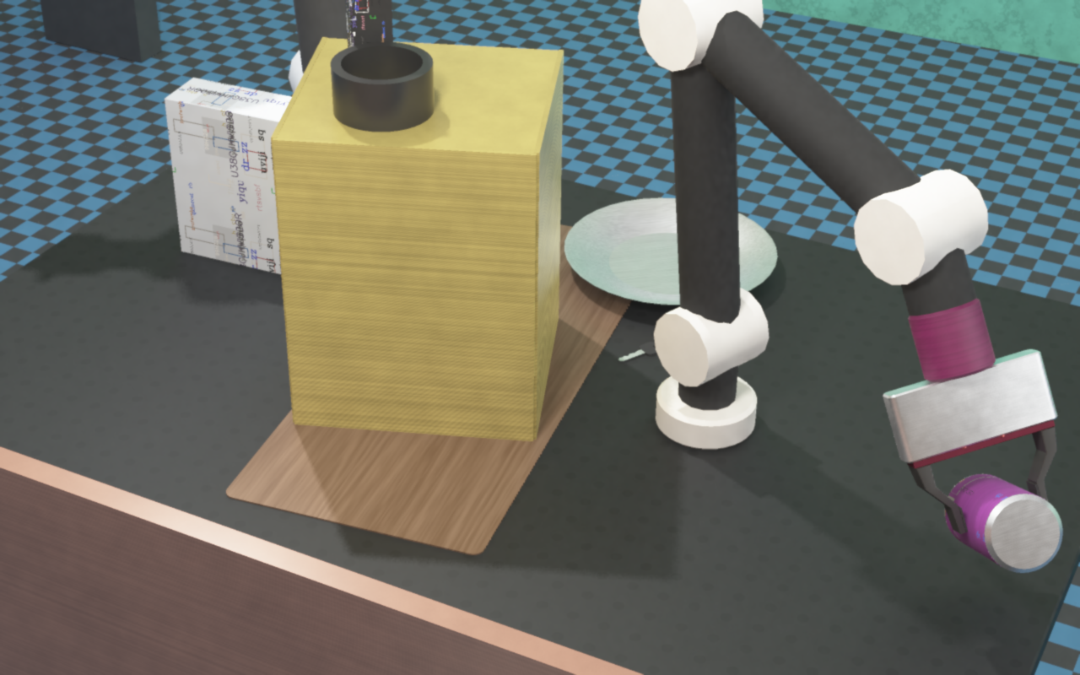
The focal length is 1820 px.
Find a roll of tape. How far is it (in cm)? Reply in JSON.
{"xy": [386, 96], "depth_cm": 164.9}
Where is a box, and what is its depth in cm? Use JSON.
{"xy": [225, 171], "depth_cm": 202.7}
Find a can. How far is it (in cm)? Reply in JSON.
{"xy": [1007, 523], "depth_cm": 149.7}
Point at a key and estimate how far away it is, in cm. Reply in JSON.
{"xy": [642, 351], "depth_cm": 194.2}
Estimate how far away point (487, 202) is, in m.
1.663
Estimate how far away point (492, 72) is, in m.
1.779
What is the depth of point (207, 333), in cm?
196.7
